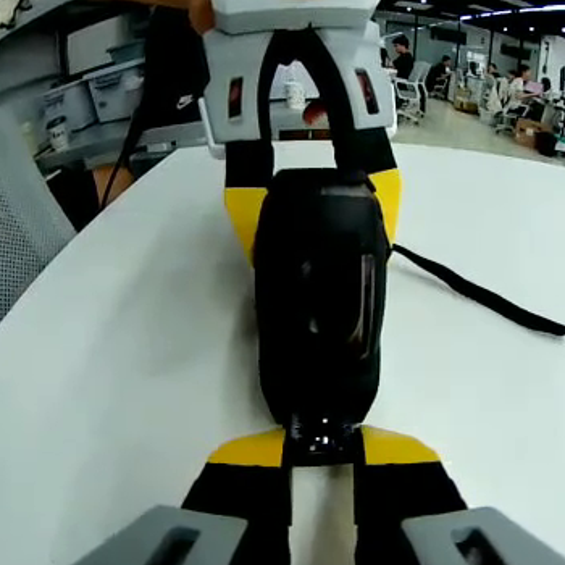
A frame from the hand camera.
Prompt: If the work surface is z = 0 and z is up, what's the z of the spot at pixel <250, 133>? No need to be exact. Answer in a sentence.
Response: Relative to the work surface, the height of the spot at pixel <250, 133> is 0.09 m.

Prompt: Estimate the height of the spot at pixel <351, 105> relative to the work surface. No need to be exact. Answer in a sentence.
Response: Measured up from the work surface, the spot at pixel <351, 105> is at 0.10 m.

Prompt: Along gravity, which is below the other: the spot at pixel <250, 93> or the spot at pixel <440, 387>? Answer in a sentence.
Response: Of the spot at pixel <250, 93> and the spot at pixel <440, 387>, the spot at pixel <440, 387> is lower.

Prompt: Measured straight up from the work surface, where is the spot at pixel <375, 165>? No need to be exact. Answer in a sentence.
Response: Measured up from the work surface, the spot at pixel <375, 165> is at 0.08 m.

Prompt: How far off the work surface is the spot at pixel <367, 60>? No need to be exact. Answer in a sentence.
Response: Measured up from the work surface, the spot at pixel <367, 60> is at 0.13 m.

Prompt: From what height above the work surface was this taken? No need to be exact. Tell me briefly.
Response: The lens's height over the work surface is 0.13 m.

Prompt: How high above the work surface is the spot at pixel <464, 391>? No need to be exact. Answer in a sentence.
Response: The spot at pixel <464, 391> is 0.00 m above the work surface.

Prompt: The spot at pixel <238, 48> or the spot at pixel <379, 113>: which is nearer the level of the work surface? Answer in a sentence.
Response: Of the spot at pixel <238, 48> and the spot at pixel <379, 113>, the spot at pixel <379, 113> is lower.

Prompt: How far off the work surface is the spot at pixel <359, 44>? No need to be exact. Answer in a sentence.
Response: The spot at pixel <359, 44> is 0.14 m above the work surface.

